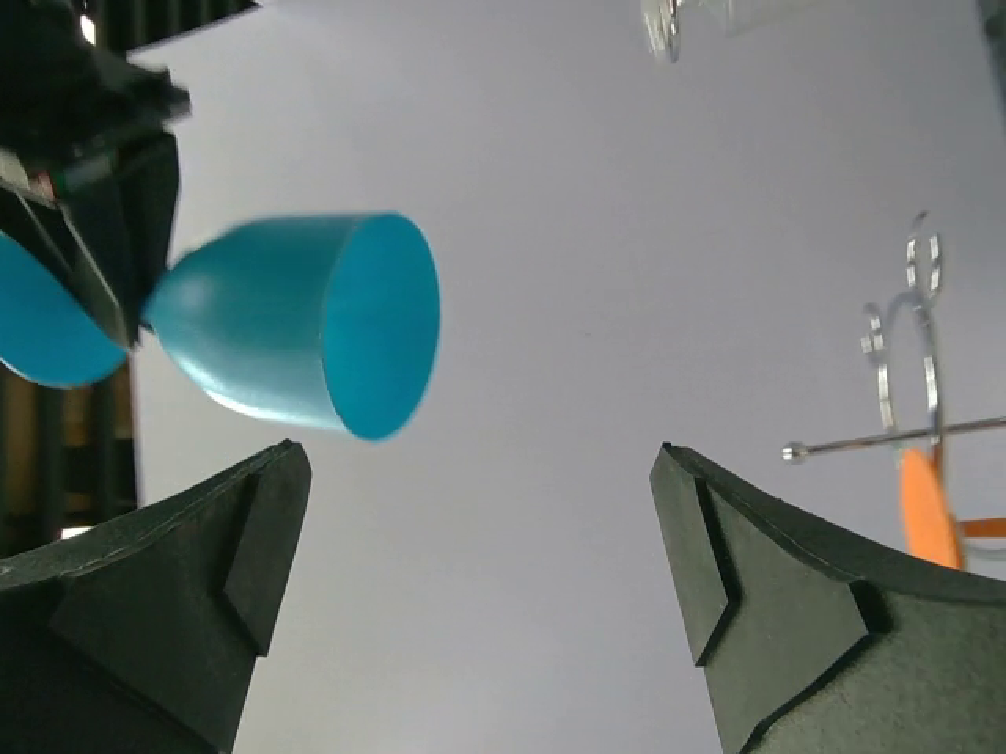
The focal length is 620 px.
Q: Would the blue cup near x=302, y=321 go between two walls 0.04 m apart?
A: no
